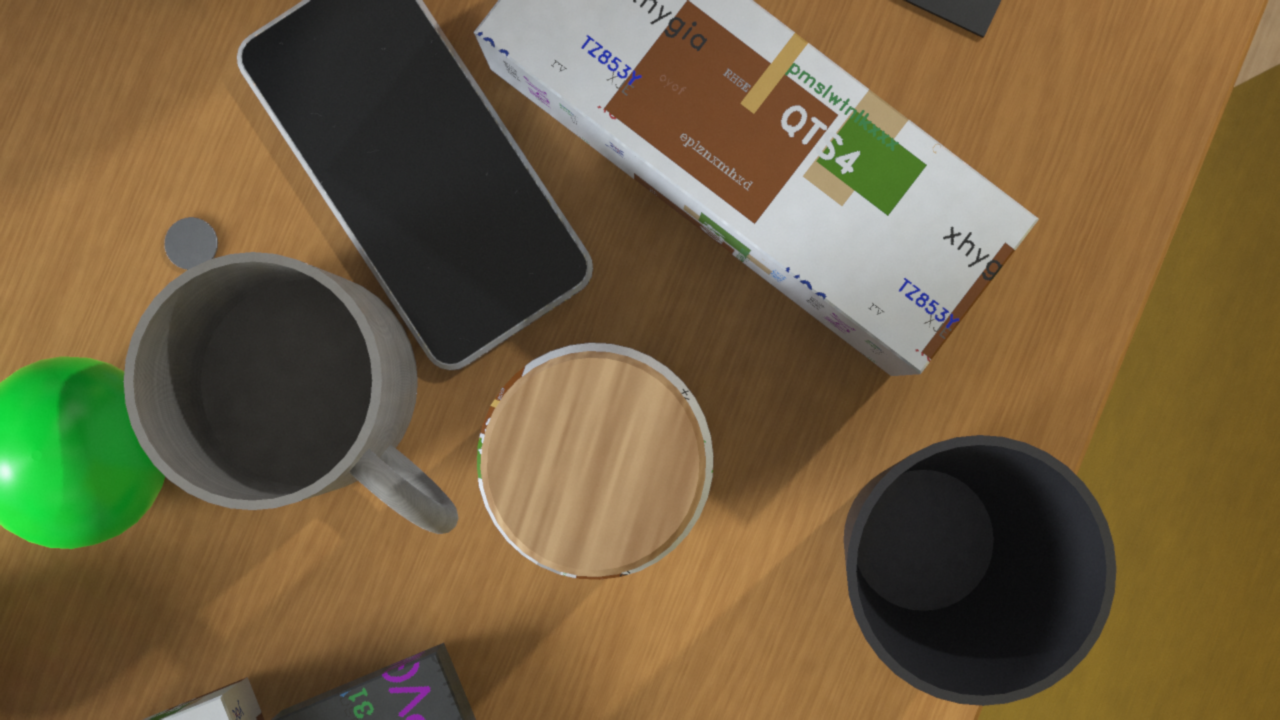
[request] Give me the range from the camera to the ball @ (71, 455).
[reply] 22.3 in.
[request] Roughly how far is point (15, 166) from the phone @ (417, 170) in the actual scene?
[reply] 5.9 in.
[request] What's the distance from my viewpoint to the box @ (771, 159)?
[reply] 22.3 in.
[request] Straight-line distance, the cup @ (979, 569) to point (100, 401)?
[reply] 12.4 in.
